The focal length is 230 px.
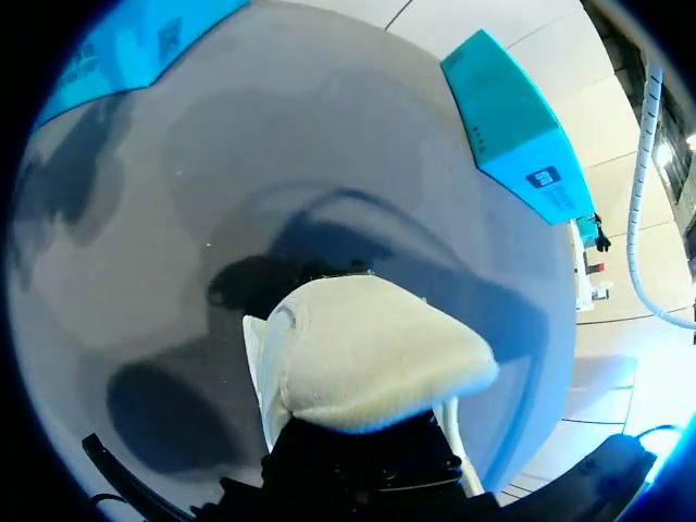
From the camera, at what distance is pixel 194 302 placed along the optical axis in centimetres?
11.0

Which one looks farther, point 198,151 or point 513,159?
point 513,159

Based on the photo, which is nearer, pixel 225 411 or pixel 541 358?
pixel 225 411

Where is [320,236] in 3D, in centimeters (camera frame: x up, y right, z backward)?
(2.1, -2.9, -15.5)

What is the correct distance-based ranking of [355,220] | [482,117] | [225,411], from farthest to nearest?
[482,117] > [355,220] > [225,411]

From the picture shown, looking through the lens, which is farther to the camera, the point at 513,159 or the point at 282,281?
the point at 513,159

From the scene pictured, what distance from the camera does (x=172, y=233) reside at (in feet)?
0.35

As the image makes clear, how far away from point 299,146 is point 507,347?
1.082ft

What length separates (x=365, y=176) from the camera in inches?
7.09

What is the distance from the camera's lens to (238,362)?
117 mm

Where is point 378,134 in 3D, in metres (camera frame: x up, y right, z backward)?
(0.130, 0.016, -0.195)

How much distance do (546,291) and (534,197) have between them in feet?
0.62

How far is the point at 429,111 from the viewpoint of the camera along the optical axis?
0.25 meters

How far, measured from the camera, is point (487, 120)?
0.24 metres

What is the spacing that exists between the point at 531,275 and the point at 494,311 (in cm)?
15.1

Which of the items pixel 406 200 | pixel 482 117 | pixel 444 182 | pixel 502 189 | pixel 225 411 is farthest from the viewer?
pixel 502 189

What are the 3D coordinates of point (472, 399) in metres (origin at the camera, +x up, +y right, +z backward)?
(-0.150, 0.124, -0.207)

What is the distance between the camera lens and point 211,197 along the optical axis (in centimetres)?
12.2

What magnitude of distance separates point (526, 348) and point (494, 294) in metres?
0.15

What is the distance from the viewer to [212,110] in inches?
4.87

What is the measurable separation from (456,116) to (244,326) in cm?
38.2

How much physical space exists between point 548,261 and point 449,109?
37.0cm

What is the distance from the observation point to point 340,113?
179 mm
